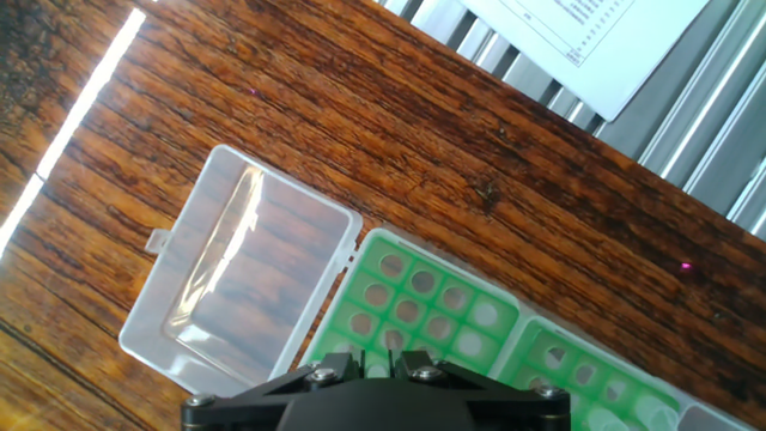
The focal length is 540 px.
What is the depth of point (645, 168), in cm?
40.0
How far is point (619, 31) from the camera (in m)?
0.39
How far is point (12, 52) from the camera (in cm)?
40.0
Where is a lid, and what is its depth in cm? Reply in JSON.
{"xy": [259, 246], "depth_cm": 40.1}
